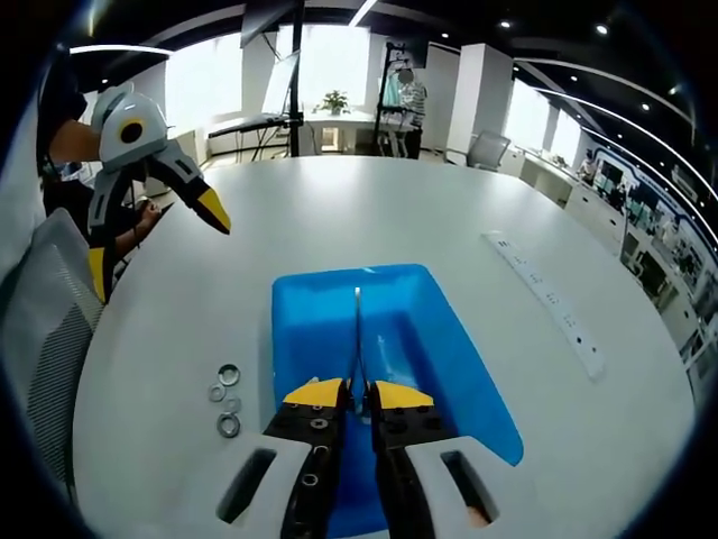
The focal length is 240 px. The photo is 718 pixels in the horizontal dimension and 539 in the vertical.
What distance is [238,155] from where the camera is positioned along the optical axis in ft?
11.136

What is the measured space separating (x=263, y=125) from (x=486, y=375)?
828 millimetres

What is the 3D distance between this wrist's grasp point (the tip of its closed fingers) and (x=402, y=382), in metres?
0.053

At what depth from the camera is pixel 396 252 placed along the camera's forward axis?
293mm

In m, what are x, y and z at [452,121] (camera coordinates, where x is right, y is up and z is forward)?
(1.643, 2.719, 3.352)

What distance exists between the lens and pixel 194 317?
0.190 metres

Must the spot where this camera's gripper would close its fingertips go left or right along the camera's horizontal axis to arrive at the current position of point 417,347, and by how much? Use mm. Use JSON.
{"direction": "right", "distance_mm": 44}

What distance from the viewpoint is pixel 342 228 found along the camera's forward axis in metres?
0.325

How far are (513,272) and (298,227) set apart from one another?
12.21 inches

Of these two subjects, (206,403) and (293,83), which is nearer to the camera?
(206,403)

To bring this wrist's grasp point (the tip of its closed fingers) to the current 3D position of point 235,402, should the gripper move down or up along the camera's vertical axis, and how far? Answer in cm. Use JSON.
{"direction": "down", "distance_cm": 3.2}

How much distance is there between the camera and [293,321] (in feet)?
0.609

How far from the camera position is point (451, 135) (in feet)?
11.475

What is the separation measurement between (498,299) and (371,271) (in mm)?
167

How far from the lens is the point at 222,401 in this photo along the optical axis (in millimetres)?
137

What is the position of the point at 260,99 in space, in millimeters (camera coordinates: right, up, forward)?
(-1712, 3018, 2993)

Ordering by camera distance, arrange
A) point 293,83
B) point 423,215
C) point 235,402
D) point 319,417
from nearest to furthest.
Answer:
point 319,417, point 235,402, point 423,215, point 293,83

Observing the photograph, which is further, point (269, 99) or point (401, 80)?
point (401, 80)

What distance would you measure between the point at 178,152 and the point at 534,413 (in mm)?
426

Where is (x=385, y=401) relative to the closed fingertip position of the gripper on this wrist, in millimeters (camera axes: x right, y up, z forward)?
(6, 11, -41)

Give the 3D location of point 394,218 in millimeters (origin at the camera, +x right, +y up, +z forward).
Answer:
(53, 88, 361)

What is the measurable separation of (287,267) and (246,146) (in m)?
4.453

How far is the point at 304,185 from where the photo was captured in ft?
1.447

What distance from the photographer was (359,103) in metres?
3.230

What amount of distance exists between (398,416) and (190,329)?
20.3 centimetres

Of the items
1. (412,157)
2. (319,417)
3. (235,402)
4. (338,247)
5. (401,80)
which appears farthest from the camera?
(412,157)

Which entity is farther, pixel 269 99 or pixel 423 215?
pixel 269 99
